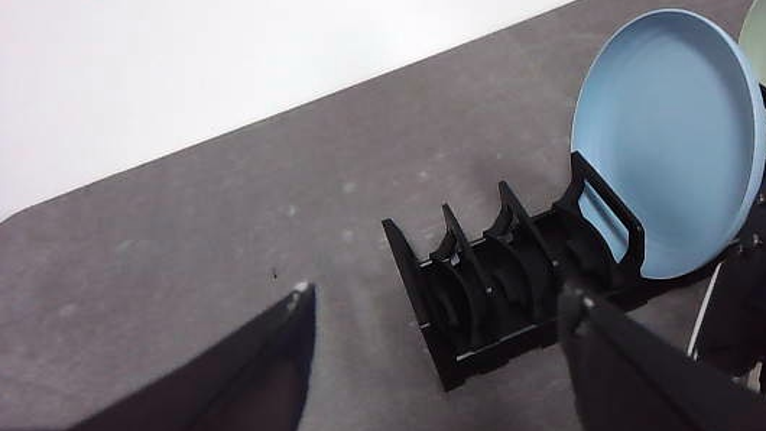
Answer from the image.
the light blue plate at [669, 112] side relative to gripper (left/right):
right
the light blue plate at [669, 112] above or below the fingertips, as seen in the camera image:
above
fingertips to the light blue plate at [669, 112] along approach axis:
39 cm
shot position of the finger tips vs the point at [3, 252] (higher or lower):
lower
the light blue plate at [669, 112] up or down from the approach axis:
down
